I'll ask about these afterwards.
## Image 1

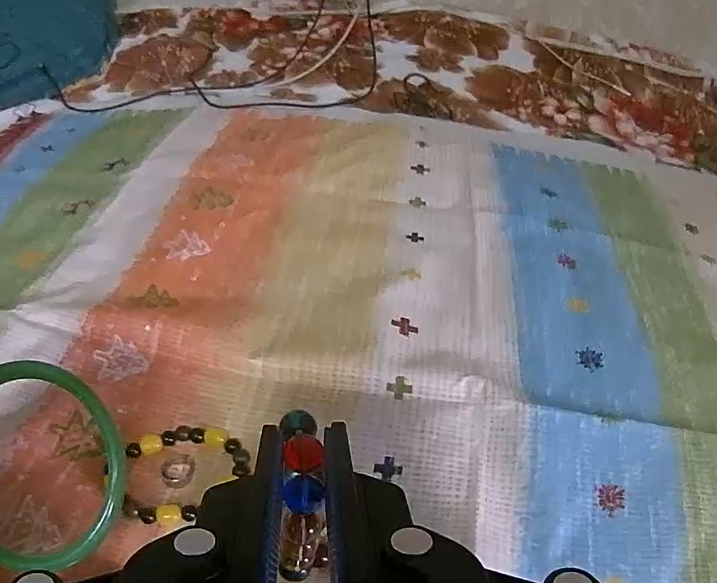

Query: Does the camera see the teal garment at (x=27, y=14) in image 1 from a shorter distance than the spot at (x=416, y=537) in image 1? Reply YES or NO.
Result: NO
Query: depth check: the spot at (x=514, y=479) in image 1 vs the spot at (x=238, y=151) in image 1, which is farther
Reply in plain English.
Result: The more distant is the spot at (x=238, y=151) in image 1.
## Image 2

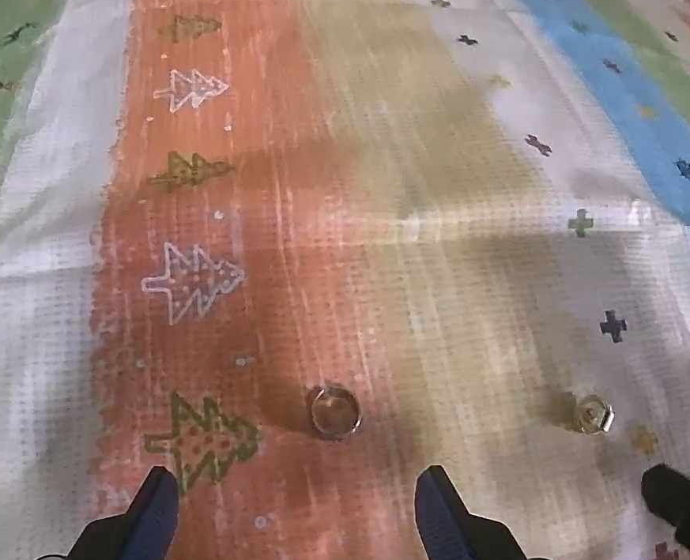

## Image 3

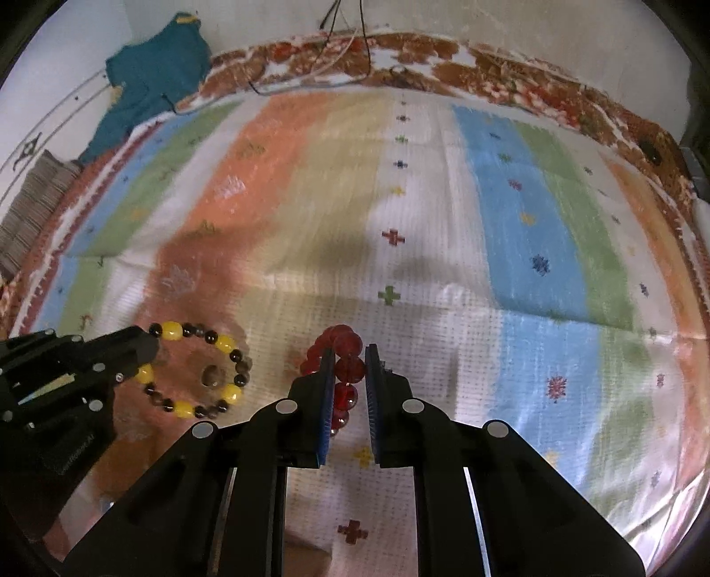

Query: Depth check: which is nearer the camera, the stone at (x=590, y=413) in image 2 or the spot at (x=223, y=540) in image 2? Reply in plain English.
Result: The spot at (x=223, y=540) in image 2 is closest.
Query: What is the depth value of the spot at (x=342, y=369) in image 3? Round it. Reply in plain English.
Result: About 12 cm from the camera.
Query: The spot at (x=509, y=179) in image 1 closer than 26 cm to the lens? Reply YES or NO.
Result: NO
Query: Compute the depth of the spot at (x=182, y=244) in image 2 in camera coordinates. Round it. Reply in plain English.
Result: Somewhere near 20 cm.
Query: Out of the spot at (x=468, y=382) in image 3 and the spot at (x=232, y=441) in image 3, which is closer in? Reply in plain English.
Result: The spot at (x=232, y=441) in image 3, by the look of it.
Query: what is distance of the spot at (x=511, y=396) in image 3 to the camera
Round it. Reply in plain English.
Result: I'd estimate 16 cm.
